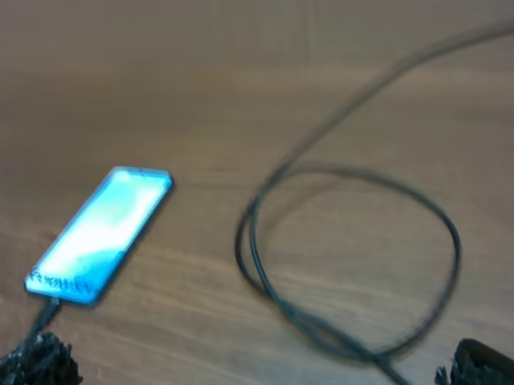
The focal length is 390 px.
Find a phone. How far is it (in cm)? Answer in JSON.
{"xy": [69, 277], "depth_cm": 33.1}
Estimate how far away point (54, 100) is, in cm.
59.1
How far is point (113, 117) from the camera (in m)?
0.532
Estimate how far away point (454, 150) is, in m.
0.396
